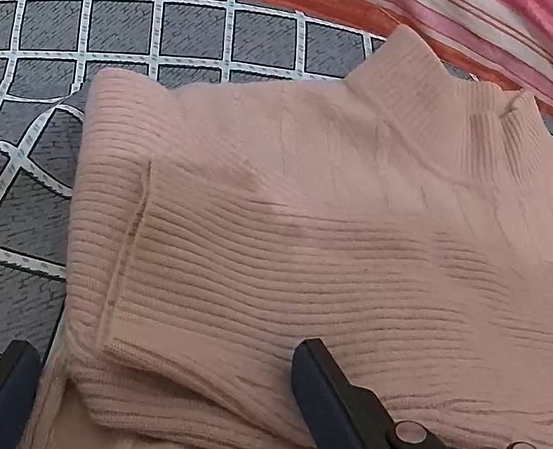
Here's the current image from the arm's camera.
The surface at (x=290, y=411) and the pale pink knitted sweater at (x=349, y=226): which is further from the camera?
pale pink knitted sweater at (x=349, y=226)
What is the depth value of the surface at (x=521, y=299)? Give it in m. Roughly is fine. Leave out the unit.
0.16
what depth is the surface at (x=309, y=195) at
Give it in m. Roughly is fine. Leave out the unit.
0.17
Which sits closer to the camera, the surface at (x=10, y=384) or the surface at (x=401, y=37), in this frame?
surface at (x=10, y=384)
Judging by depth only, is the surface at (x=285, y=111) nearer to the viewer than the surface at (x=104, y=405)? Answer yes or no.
No
